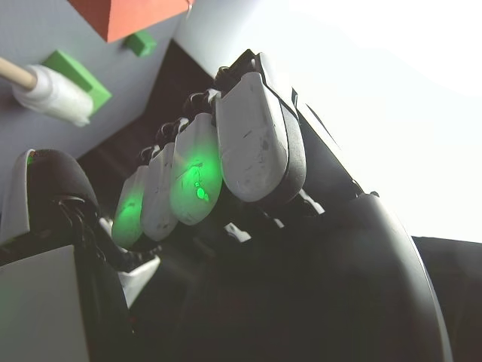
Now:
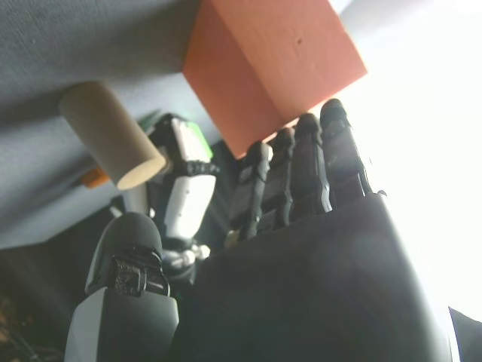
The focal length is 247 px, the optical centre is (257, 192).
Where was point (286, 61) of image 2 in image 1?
out of view
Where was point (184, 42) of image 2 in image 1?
out of view
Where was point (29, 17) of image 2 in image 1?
out of view
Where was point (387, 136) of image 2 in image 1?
[305, 71]
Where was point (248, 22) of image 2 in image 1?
out of view
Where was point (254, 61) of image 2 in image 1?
out of view
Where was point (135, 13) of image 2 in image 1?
out of view
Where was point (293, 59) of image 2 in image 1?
out of view
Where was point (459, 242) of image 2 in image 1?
[391, 165]
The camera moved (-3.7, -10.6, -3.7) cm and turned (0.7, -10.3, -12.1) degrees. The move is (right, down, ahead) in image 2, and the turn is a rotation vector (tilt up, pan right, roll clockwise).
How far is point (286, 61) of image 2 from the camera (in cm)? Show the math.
Match in image 1: out of view, so can't triangulate
Depth by eye ≈ 17.5 cm
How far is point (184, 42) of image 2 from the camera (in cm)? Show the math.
Match in image 1: out of view, so can't triangulate
Depth by eye ≈ 19.9 cm
